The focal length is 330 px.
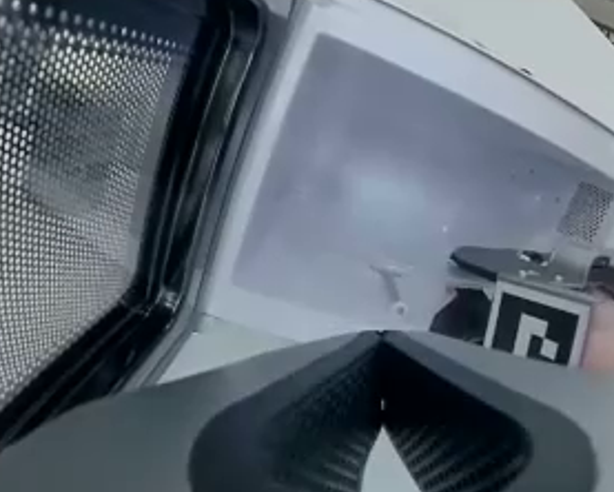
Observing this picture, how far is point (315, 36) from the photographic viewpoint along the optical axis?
164 mm

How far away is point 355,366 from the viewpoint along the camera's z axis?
0.10 m

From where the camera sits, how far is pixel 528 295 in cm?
13.4

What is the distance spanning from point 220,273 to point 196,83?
5.25 inches

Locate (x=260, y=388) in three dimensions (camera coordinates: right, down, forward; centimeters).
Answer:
(-1.2, 3.5, 8.4)

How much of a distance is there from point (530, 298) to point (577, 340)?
28mm

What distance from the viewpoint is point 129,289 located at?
167 mm

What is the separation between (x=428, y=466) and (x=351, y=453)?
0.077ft

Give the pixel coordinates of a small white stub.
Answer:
(391, 280)

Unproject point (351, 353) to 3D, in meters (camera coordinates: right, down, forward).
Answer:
(0.012, 0.032, 0.100)

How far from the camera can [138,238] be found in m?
0.16

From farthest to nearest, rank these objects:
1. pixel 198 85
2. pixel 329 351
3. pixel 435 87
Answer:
pixel 435 87, pixel 198 85, pixel 329 351

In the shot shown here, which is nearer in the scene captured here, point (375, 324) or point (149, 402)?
point (149, 402)

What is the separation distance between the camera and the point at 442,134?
0.20 m

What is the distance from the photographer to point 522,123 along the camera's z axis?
0.570 ft

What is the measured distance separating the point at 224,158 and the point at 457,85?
13.7 centimetres

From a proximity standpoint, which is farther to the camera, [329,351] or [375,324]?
[375,324]

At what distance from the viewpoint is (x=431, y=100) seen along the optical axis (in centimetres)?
18.3
